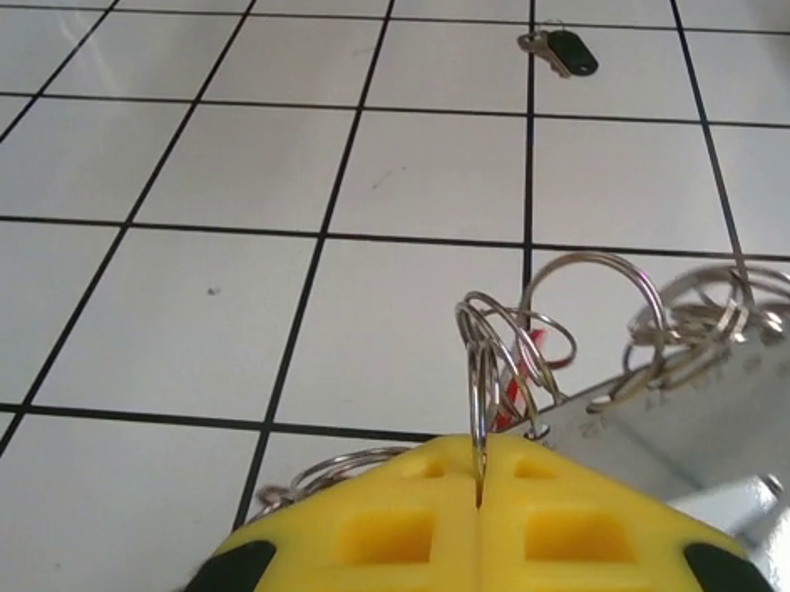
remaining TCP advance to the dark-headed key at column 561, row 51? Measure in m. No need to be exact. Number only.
0.36

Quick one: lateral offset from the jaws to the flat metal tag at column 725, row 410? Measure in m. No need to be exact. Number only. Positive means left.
-0.04

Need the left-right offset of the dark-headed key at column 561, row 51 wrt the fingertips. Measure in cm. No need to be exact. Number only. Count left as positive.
-5

